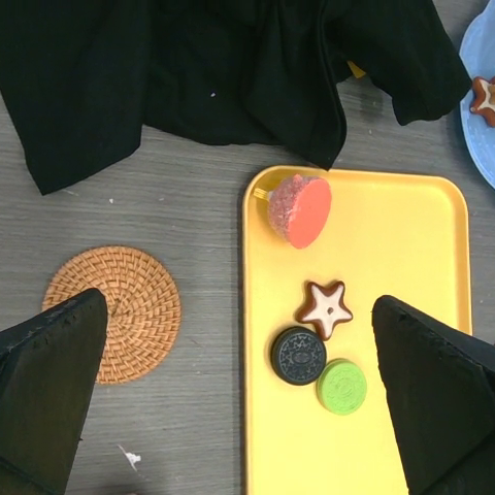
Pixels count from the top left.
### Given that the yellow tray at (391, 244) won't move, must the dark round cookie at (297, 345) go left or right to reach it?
right

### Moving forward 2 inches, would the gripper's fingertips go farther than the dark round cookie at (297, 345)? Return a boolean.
false

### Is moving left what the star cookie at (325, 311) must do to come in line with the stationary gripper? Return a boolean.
true

